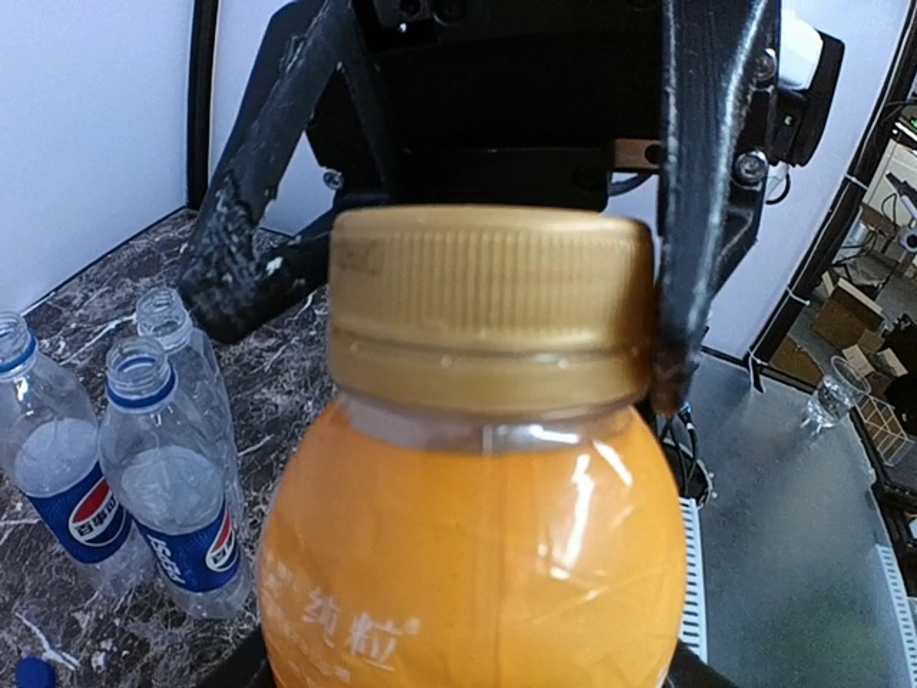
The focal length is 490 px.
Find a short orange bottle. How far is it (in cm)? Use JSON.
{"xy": [476, 531], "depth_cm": 5.8}
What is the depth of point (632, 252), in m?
0.061
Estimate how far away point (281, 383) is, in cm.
49.0
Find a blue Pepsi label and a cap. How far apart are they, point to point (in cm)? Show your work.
Blue Pepsi label: pixel (88, 519), depth ≈ 22.0 cm
Cap: pixel (473, 308), depth ≈ 5.8 cm
Gap in the image plane ≈ 23.5 cm
Depth gap = 22.0 - 5.8 = 16.2 cm
Distance = √(gap in the image plane² + depth gap²) = √(23.5² + 16.2²) = 28.5 cm
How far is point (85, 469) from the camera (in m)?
0.210
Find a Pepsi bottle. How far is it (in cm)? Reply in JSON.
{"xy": [164, 466], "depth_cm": 18.6}
